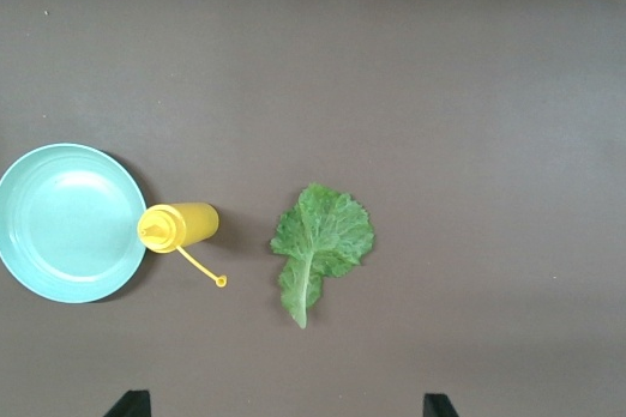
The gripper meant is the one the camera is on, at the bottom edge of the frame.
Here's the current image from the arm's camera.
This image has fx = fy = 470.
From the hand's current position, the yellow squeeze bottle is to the left.
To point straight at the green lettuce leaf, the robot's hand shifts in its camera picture up.
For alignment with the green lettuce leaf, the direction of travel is right.
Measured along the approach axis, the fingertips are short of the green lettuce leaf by 41.2 cm.
